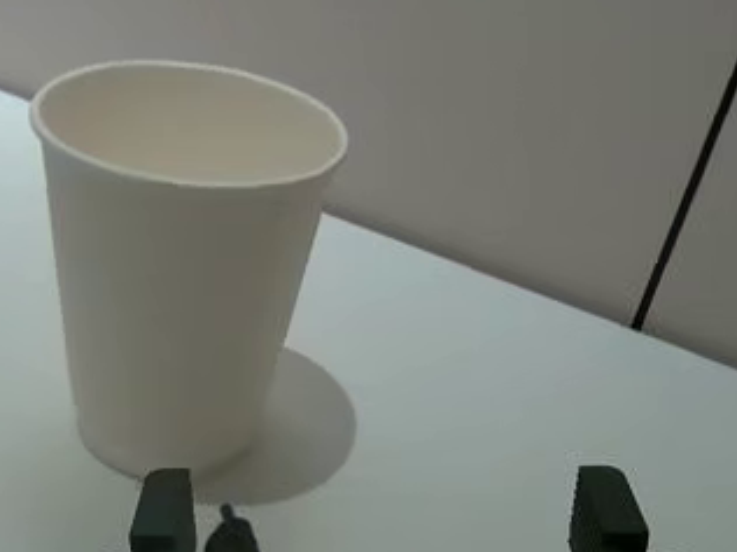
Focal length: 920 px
The actual distance between the surface at (483, 308) and the cup at (185, 266) is close to 20.8 cm.
A straight line from the surface at (124, 269) to the surface at (253, 22) would be 24.2 cm long.
Of the cup at (185, 266) and the surface at (535, 345), the more distant from the viewpoint is the surface at (535, 345).
Measured in 3D, the distance from the surface at (535, 345) to the surface at (283, 220) is 18.9 cm.
The distance from the camera to the surface at (124, 269) comes out to 24.1 cm.
